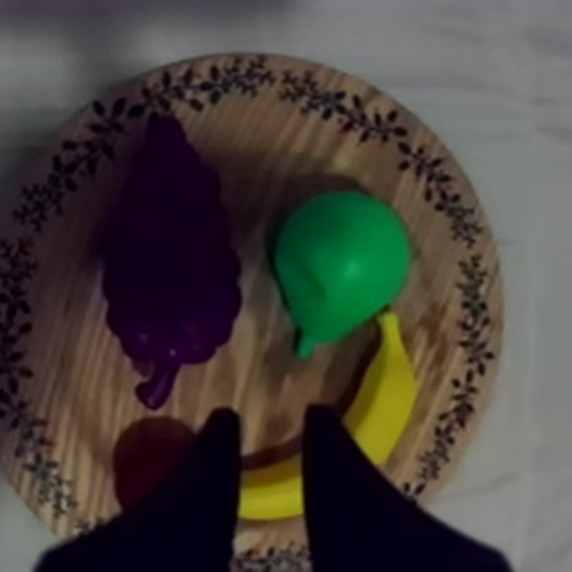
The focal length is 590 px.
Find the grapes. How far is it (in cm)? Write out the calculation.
Pixel: (172, 259)
Opposite edges: (149, 124), (183, 364)
Apparent span = sqrt((183 - 149)^2 + (364 - 124)^2) = 242 px
Real span: about 11.2 cm
Depth = focal length * real span / apparent span = 590 * 11.2 / 242 = 27.3 cm
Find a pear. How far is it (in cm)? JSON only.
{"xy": [338, 262], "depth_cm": 26.2}
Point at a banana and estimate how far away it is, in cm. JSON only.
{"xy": [376, 405], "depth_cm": 31.4}
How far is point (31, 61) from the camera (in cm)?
25.4
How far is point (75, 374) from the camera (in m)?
0.279
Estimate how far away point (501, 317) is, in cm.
35.7
